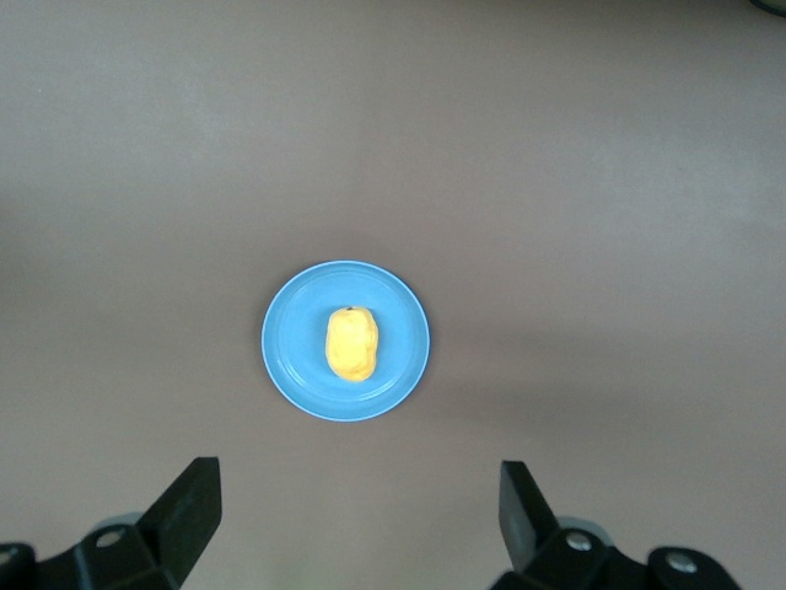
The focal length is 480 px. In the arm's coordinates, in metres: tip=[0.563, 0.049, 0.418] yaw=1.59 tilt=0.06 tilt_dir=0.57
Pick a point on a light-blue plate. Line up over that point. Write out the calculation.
Light-blue plate: at (326, 288)
Where the gripper would land: (372, 289)
Gap right in the image ≈ -0.055 m
Gap up in the image ≈ 0.003 m
Image right, in the arm's axes = (cos(yaw), sin(yaw)) = (cos(1.59), sin(1.59)) = (-0.019, 1.000)
Image up, in the arm's axes = (-sin(yaw), cos(yaw)) = (-1.000, -0.019)
Move = gap right × image right + gap up × image up = -0.055 × (-0.019, 1.000) + 0.003 × (-1.000, -0.019) = (-0.002, -0.055) m
Goal = tip + move = (0.563, 0.049) + (-0.002, -0.055) = (0.561, -0.006) m
Distance to move = √((-0.002)² + (-0.055)²) = 0.055 m
Lined up before moving (within 0.02 m)? 0.055 ≥ 0.02, so no
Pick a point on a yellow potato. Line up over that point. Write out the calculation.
Yellow potato: at (353, 332)
Where the gripper would land: (372, 289)
Gap right in the image ≈ -0.023 m
Gap up in the image ≈ -0.042 m
Image right, in the arm's axes = (cos(yaw), sin(yaw)) = (cos(1.59), sin(1.59)) = (-0.019, 1.000)
Image up, in the arm's axes = (-sin(yaw), cos(yaw)) = (-1.000, -0.019)
Move = gap right × image right + gap up × image up = -0.023 × (-0.019, 1.000) + (-0.042) × (-1.000, -0.019) = (0.042, -0.022) m
Goal = tip + move = (0.563, 0.049) + (0.042, -0.022) = (0.605, 0.027) m
Distance to move = √(0.042² + (-0.022)²) = 0.047 m
Lined up before moving (within 0.02 m)? 0.047 ≥ 0.02, so no
